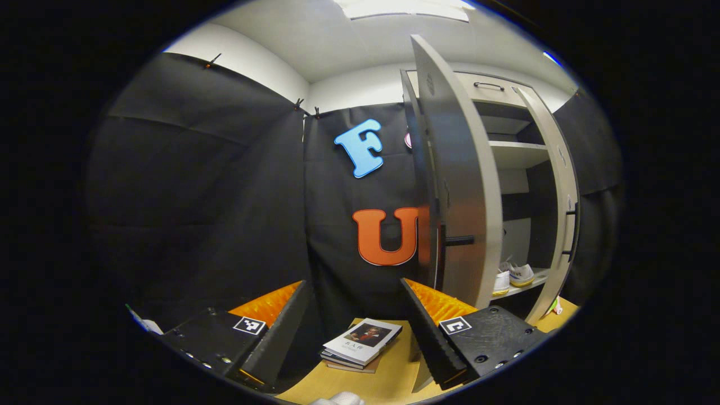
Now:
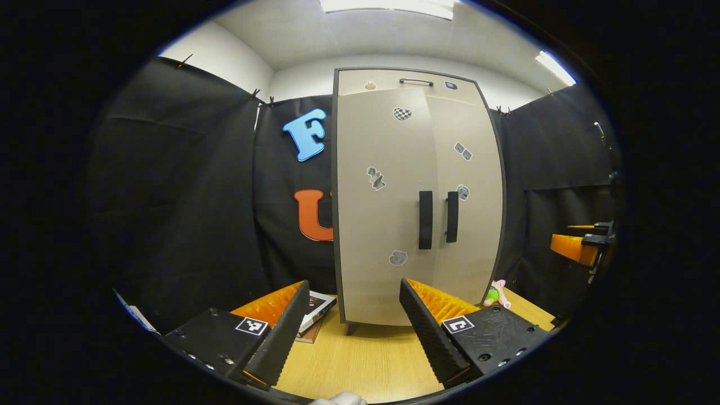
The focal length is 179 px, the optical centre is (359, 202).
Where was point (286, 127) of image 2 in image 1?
[337, 140]
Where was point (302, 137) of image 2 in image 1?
[358, 151]
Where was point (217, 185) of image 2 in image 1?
[264, 204]
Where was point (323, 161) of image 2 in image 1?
[383, 177]
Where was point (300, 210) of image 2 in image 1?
[359, 232]
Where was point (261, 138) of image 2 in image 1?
[310, 152]
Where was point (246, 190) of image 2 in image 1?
[297, 210]
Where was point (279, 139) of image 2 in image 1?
[331, 154]
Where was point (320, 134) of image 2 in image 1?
[378, 147]
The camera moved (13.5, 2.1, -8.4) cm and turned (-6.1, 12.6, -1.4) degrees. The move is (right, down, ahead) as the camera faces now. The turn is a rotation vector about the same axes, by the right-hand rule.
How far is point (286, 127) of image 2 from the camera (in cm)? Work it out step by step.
Match in image 1: (337, 140)
Lens distortion: too large to triangulate
Depth ~ 94.5 cm
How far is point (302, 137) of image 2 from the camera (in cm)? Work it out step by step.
Match in image 1: (358, 151)
Lens distortion: too large to triangulate
Depth ~ 95.4 cm
